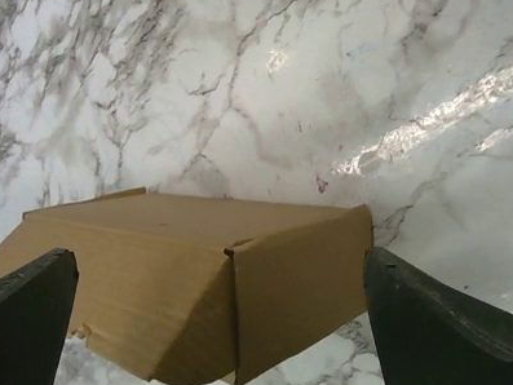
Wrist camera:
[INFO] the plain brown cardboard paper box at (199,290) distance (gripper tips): 25 mm.
